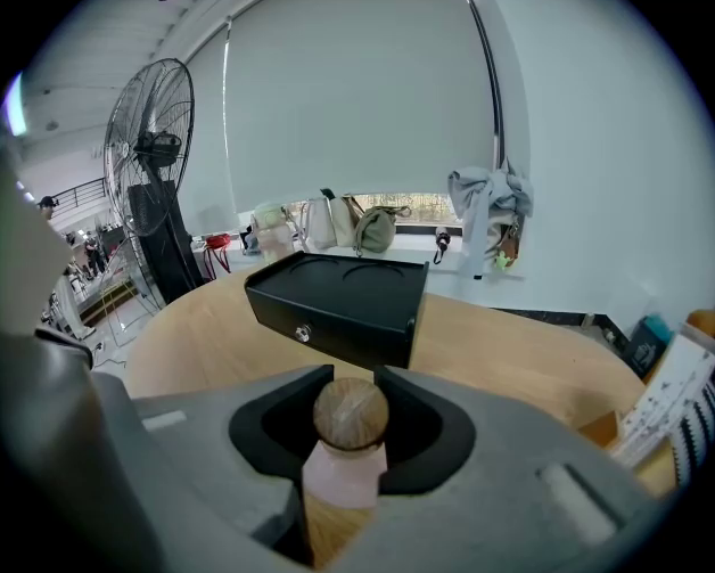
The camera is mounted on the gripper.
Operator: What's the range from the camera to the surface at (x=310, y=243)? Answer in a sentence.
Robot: The surface at (x=310, y=243) lies at roughly 35.0 in from the camera.
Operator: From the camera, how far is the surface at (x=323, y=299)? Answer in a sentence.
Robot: The depth of the surface at (x=323, y=299) is 7.7 in.
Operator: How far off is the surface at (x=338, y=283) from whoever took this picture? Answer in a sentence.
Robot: The surface at (x=338, y=283) has a depth from the camera of 8.9 in.
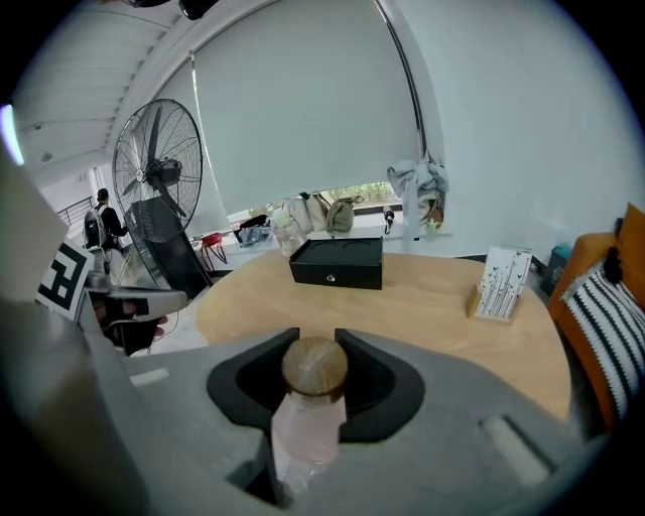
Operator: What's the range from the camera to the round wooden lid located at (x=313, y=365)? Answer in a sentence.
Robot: The round wooden lid located at (x=313, y=365) lies at roughly 2.7 in from the camera.
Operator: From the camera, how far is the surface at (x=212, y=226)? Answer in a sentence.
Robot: The depth of the surface at (x=212, y=226) is 57.3 in.
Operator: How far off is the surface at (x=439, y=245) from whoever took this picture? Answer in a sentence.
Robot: The surface at (x=439, y=245) has a depth from the camera of 34.3 in.
